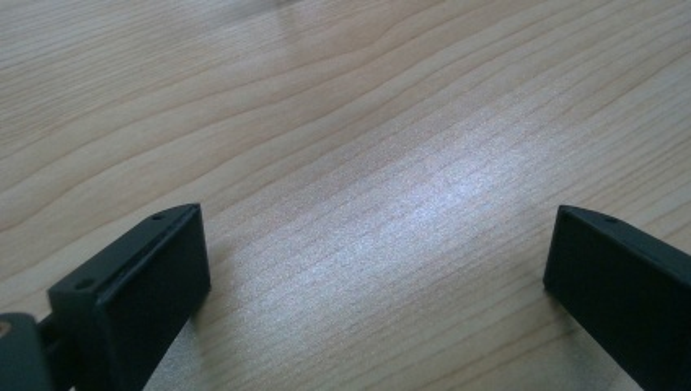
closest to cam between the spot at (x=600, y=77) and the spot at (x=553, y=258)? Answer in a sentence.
It looks like the spot at (x=553, y=258) is nearer.

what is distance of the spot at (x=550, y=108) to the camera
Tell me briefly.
12.5 centimeters.

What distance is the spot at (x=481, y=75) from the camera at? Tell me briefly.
Estimated at 13.2 centimeters.

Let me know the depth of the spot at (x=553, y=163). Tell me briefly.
Roughly 11.5 centimeters from the viewpoint.

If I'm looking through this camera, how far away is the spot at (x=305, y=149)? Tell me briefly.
11.7 centimeters.

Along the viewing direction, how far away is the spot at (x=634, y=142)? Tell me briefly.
Estimated at 11.8 centimeters.

